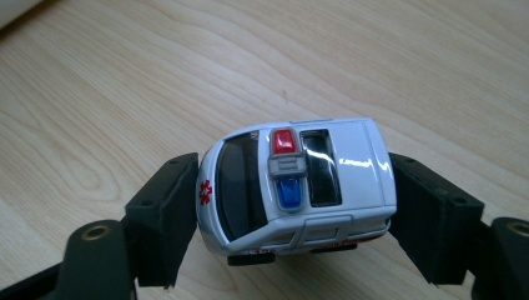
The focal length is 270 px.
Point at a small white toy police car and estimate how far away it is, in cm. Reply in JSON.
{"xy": [296, 196], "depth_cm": 7.2}
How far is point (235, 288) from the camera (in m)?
0.126
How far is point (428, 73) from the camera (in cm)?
16.7
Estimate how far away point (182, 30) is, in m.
0.180
